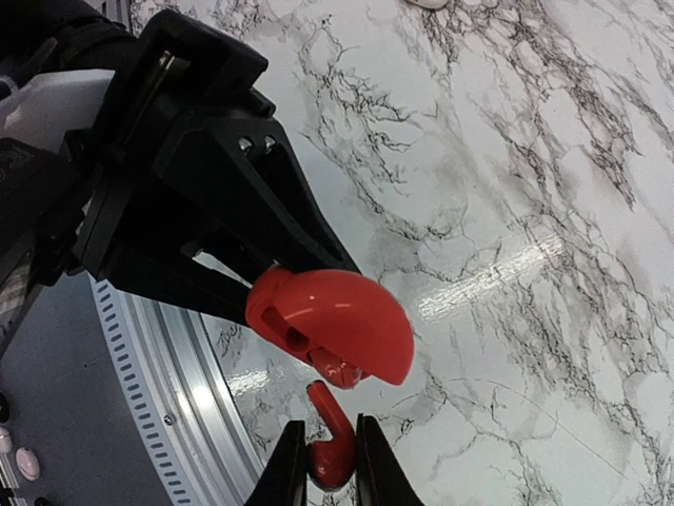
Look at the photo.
1. So how far away from us is the point at x=262, y=353 in this picture?
28.7cm
2. So how far away from us is the point at x=475, y=77 in this picture?
27.8cm
3. So how far away from us is the point at x=34, y=371 in this picture?
35.2cm
